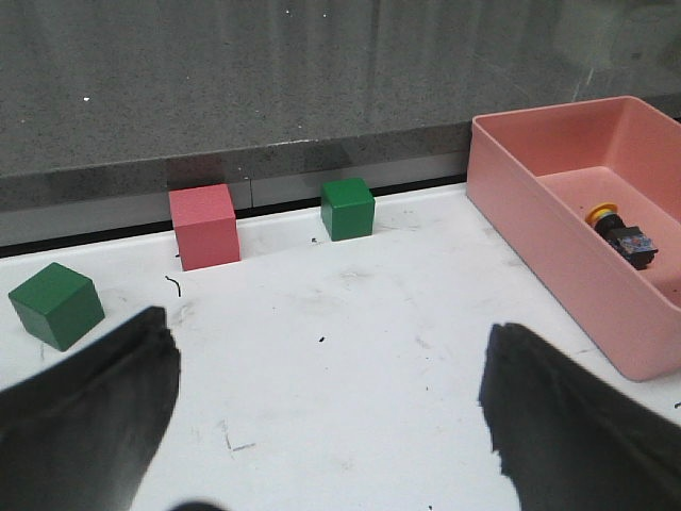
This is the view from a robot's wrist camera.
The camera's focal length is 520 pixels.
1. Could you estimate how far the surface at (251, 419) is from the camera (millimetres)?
416 mm.
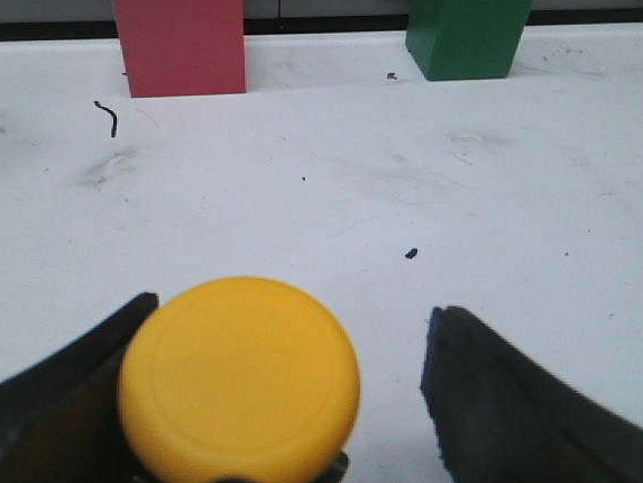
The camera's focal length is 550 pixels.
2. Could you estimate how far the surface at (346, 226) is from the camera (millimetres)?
223 mm.
